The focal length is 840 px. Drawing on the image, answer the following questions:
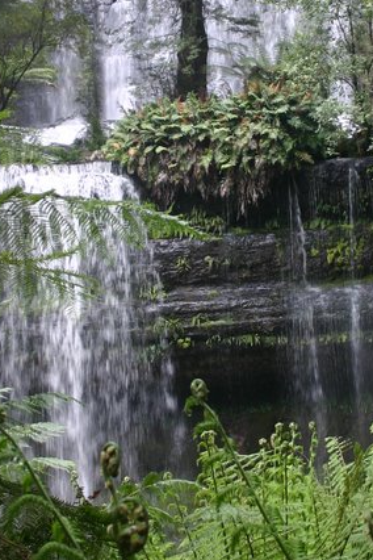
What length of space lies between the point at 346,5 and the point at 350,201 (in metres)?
2.39

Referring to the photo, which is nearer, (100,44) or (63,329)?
(63,329)

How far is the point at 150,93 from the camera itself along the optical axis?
1331 cm

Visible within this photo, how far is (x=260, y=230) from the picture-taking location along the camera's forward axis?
9.05m

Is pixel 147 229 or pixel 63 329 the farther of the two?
pixel 63 329

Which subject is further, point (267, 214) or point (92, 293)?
point (267, 214)

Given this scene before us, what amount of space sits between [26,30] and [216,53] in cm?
338

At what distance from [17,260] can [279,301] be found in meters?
7.09

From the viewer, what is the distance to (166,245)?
8796 millimetres

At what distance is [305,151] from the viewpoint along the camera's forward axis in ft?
29.9

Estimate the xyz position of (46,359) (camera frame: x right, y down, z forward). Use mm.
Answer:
(-1401, 782, 8605)

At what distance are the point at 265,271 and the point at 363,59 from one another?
2751mm

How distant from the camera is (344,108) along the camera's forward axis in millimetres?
9047

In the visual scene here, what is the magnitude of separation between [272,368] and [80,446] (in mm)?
1997

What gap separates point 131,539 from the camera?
0.53m

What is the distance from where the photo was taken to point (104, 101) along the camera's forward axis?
15.8 meters

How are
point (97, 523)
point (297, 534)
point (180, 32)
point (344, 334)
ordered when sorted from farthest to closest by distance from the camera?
point (180, 32) > point (344, 334) > point (297, 534) > point (97, 523)

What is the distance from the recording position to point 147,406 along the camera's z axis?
847 cm

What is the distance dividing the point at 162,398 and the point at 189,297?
41.0 inches

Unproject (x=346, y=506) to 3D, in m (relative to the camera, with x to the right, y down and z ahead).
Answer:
(0.32, 0.45, 1.76)

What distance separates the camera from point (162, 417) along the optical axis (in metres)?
8.48

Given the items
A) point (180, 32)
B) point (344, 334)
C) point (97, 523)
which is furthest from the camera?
point (180, 32)

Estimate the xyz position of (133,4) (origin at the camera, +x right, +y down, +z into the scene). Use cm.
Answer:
(-100, -516, 1545)
